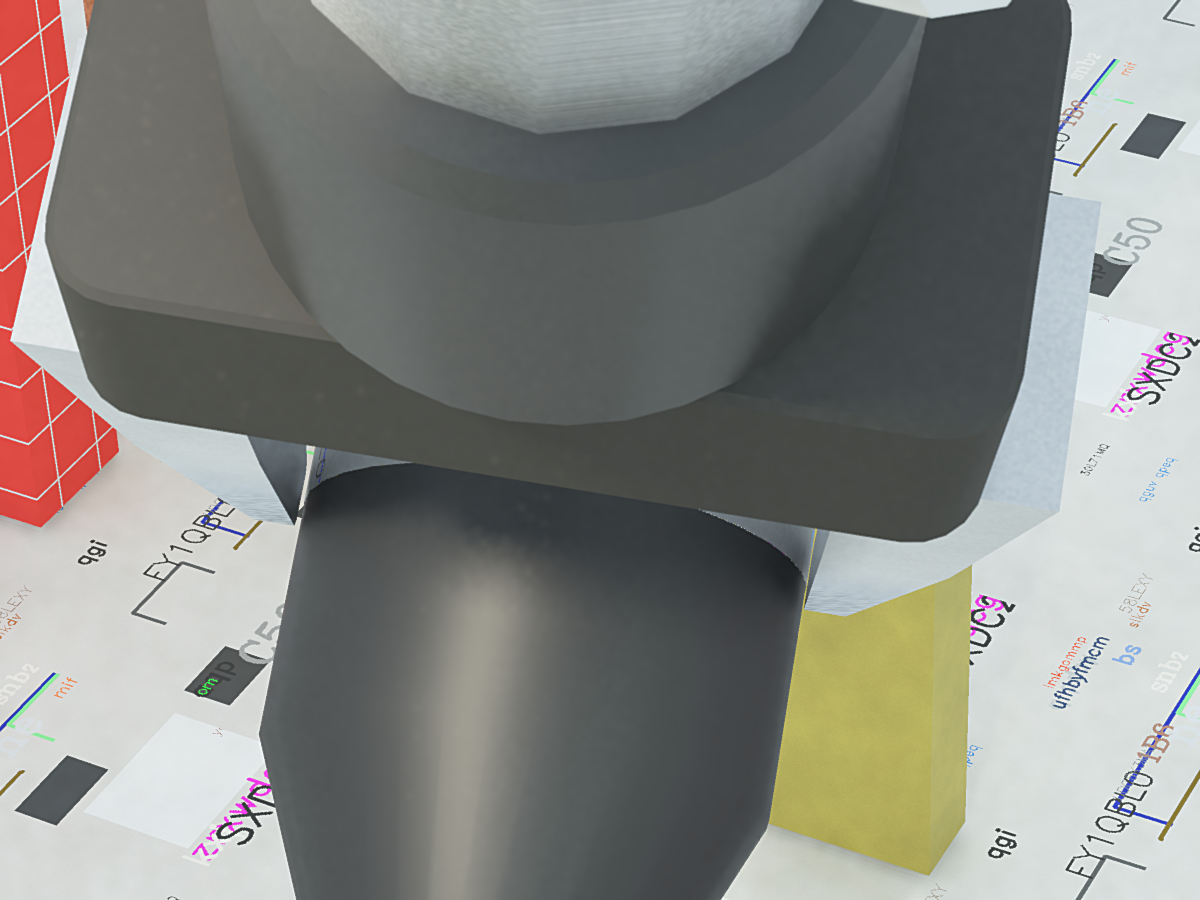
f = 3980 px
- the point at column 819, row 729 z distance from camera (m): 1.89
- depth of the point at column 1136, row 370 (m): 2.24
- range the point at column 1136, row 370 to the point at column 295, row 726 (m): 1.72
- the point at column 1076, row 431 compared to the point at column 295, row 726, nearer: point at column 295, row 726
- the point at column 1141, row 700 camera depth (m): 2.01
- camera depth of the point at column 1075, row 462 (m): 2.18
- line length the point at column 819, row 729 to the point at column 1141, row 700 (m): 0.21
